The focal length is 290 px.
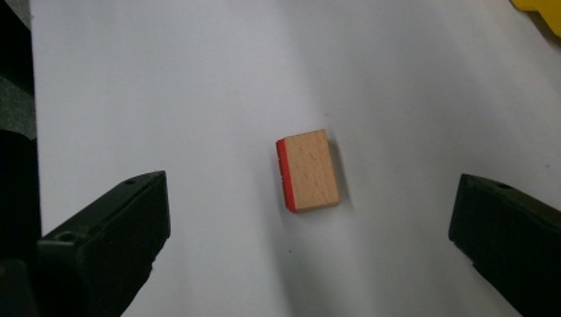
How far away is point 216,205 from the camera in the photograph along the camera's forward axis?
151 millimetres

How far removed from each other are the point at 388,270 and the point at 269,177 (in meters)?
0.072

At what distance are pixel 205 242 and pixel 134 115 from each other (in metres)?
0.089

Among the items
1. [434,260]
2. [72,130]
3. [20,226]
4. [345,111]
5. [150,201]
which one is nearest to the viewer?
[150,201]

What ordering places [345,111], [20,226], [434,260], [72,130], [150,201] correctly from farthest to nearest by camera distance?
1. [20,226]
2. [72,130]
3. [345,111]
4. [434,260]
5. [150,201]

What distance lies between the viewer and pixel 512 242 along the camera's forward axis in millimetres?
68

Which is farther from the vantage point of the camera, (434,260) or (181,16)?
(181,16)

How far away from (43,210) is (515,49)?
275mm

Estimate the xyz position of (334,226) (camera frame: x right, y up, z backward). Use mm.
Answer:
(26, -33, -140)

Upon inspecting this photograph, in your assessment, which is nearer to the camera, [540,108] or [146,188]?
[146,188]

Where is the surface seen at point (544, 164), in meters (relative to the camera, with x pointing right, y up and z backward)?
(0.124, -0.003, -0.134)

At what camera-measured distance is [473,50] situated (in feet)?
0.501

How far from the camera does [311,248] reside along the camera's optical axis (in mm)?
139

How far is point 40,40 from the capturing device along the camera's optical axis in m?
0.199

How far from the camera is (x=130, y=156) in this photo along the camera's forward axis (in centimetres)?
16.6

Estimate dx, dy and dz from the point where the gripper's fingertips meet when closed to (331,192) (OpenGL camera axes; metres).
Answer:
(0.014, -0.009, -0.017)

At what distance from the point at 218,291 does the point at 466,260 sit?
11.6 centimetres

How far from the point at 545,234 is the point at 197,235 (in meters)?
0.135

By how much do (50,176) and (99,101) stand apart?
0.053m

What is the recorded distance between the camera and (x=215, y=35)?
17.9 centimetres

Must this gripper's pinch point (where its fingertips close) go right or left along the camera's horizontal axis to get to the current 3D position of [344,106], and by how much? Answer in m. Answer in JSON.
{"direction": "right", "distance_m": 0.026}

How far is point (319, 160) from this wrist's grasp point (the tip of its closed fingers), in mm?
25

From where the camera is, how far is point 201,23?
0.601ft

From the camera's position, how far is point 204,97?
169 millimetres

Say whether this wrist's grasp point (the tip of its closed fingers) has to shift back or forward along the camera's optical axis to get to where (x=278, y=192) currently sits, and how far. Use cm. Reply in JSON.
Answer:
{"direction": "forward", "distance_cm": 3.6}

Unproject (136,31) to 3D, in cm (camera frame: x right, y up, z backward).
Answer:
(-9.5, 8.4, -18.9)

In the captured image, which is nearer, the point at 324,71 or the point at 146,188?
the point at 146,188
